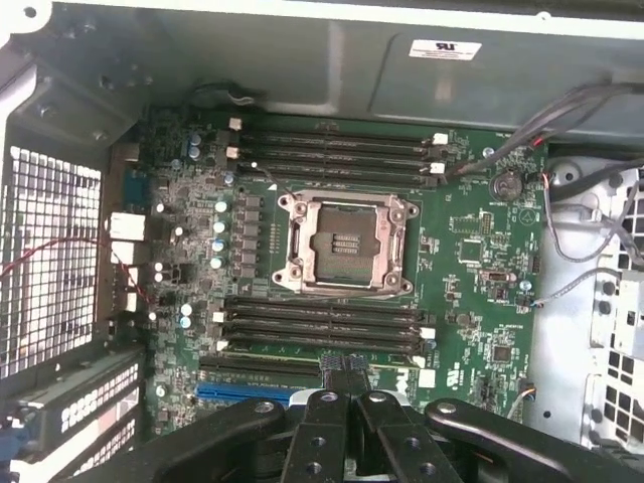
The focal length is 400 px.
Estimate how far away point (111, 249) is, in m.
0.272
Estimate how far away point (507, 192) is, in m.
0.289
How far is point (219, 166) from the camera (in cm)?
29.7
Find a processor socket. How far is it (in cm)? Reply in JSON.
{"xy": [345, 251], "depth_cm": 29.4}
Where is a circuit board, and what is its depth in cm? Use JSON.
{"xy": [252, 186], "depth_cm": 29.7}
